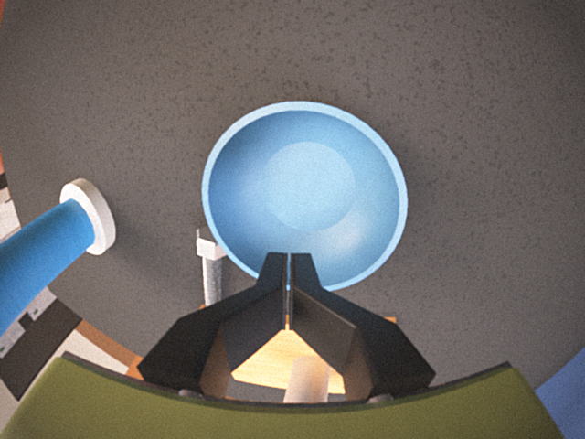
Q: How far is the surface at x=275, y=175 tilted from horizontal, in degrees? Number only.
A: 0
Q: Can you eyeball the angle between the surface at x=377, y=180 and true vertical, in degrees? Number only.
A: 42
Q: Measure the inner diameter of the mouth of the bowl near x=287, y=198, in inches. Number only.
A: 4.1
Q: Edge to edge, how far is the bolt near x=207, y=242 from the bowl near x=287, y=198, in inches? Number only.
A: 0.7
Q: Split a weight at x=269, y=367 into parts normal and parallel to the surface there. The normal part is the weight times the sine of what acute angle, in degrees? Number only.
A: 90
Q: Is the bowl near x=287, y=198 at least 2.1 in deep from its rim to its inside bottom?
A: No
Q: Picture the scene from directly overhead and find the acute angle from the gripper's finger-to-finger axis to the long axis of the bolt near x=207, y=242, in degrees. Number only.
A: 80
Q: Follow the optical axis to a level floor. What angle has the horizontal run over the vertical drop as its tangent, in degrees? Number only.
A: 30
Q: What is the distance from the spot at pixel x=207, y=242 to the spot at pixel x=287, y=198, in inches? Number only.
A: 2.6
